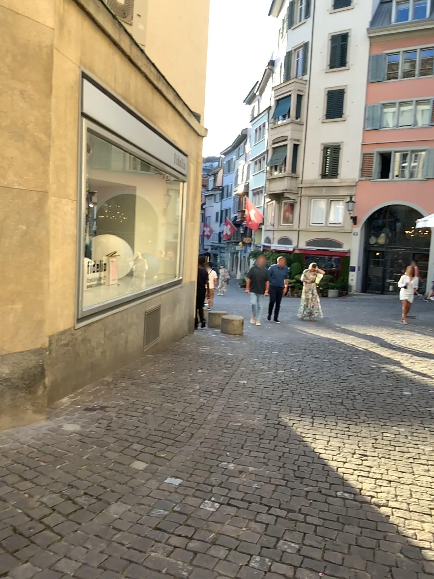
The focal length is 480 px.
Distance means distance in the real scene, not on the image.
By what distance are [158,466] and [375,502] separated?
1.40 m

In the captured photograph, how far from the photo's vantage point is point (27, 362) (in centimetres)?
363

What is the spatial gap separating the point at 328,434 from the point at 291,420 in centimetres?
41

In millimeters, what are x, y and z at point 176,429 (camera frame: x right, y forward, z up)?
(-328, 3996, -1208)

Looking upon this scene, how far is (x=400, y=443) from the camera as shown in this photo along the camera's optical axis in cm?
401

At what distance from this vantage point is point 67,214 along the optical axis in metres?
4.30

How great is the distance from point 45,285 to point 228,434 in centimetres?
191

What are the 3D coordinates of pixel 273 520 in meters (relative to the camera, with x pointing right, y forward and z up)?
(0.31, 2.66, -1.30)

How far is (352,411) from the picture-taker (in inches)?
189

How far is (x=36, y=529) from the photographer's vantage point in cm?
238

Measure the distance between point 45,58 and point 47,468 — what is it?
2861 mm

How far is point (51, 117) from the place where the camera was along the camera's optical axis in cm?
371

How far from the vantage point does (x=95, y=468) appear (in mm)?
3107

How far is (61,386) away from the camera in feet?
14.4

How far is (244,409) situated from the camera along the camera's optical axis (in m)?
4.70

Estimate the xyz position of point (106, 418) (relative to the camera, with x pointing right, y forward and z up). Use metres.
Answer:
(-0.92, 4.06, -1.13)

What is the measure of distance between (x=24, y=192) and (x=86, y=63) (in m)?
1.76

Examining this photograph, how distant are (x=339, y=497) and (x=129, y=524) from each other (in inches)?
51.5
